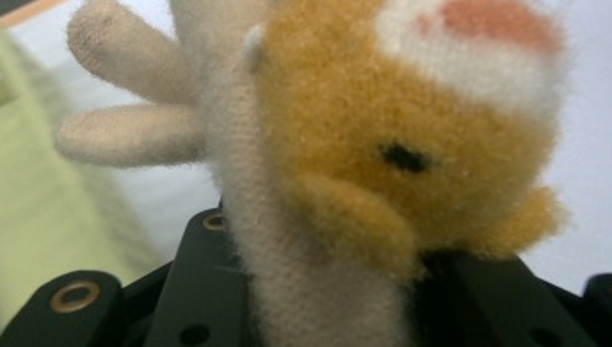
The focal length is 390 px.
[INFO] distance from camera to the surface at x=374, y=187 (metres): 0.062
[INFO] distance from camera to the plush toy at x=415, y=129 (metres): 0.056
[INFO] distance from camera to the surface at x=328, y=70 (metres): 0.060
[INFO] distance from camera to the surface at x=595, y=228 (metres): 0.228
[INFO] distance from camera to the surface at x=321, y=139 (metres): 0.061
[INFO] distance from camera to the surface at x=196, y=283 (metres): 0.063
